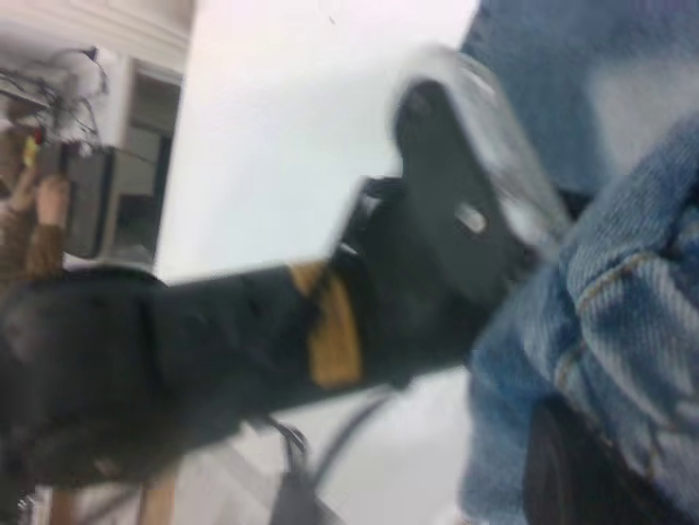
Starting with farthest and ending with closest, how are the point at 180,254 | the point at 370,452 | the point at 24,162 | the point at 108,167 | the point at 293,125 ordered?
1. the point at 24,162
2. the point at 108,167
3. the point at 180,254
4. the point at 293,125
5. the point at 370,452

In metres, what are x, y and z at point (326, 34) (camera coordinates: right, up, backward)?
(-0.017, 0.221, -0.630)

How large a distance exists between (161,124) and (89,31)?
105.0 centimetres

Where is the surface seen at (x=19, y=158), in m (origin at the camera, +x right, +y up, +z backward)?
(-1.346, 0.458, -2.780)

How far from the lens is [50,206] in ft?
7.394

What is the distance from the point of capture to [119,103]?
1.985 m

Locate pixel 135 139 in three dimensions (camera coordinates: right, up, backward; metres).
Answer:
(-0.626, 0.388, -2.013)

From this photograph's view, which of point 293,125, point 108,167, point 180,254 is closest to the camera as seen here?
point 293,125

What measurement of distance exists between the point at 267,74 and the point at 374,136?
23.0 cm

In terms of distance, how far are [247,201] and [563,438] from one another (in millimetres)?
655

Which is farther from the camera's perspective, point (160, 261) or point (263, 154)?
point (160, 261)

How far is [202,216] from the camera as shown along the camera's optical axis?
84.1 centimetres

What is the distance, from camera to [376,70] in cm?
55.6

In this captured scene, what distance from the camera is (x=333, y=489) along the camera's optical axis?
0.553m

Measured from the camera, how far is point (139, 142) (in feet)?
6.615

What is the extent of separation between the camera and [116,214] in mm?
1975

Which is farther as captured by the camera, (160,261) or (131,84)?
(131,84)

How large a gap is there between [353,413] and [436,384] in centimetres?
10.2

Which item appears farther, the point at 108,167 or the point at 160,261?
the point at 108,167

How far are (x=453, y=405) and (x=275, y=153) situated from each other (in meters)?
0.356

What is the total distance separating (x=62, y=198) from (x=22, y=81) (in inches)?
24.53

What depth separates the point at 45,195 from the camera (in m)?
2.258

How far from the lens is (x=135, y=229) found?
200.9 centimetres
